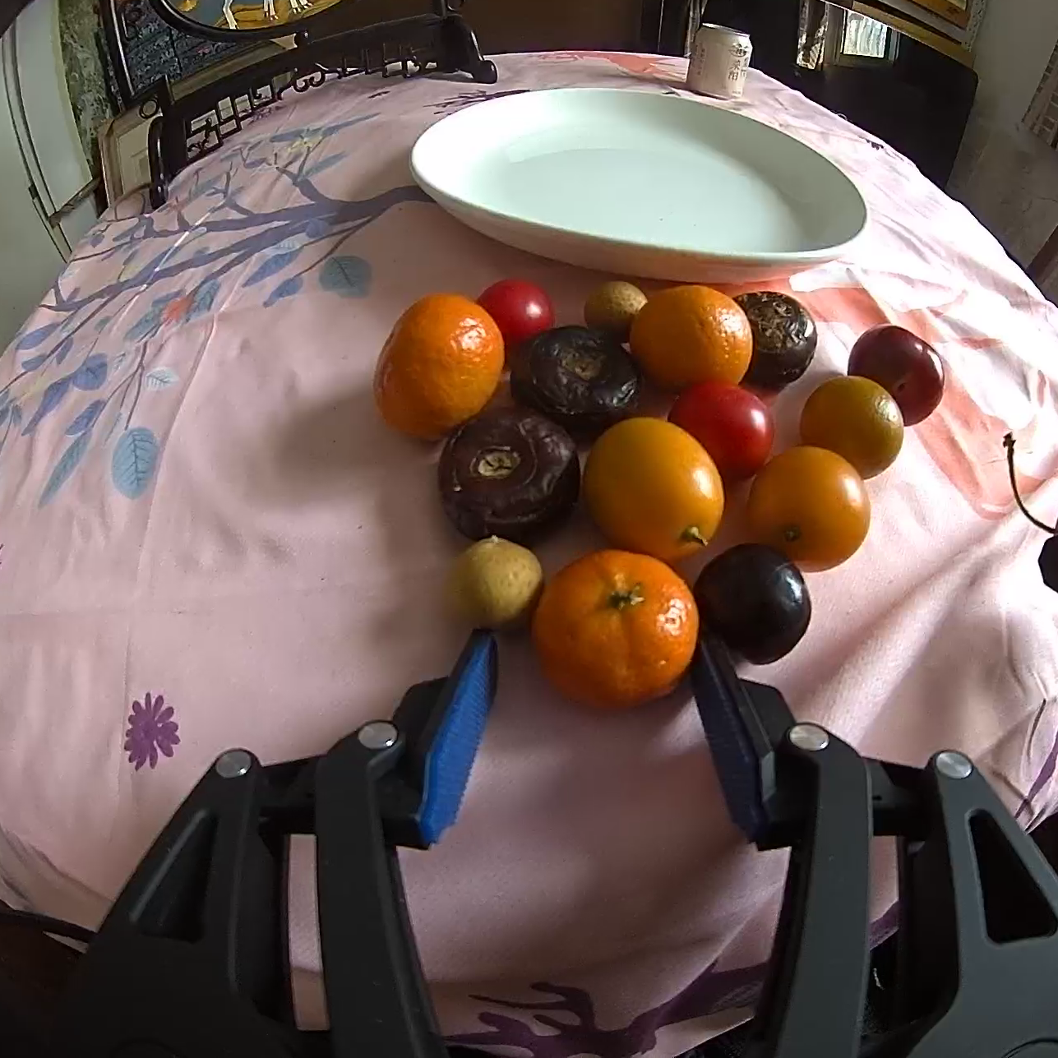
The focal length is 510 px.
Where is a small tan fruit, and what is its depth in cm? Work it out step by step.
Pixel: (495, 580)
Opposite edges: (477, 626), (511, 542)
Span in the image = √((511 − 477)² + (626 − 542)²) = 91 px
True span ≈ 2.2 cm
Depth = focal length × true span ÷ span in the image = 510 × 2.2 ÷ 91 = 12.3 cm
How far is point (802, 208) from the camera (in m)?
0.243
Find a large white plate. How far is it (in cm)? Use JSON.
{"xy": [609, 180], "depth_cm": 24.5}
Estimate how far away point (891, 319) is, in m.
0.211
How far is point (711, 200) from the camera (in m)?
0.243
